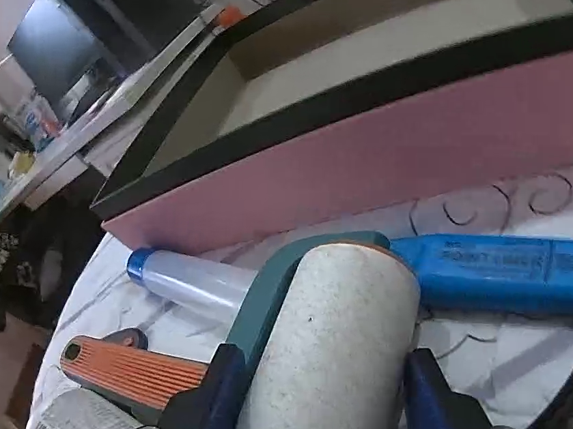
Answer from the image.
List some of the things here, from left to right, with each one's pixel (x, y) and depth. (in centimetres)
orange striped object: [147, 378]; 13.7 cm
clear plastic bottle: [216, 291]; 17.3 cm

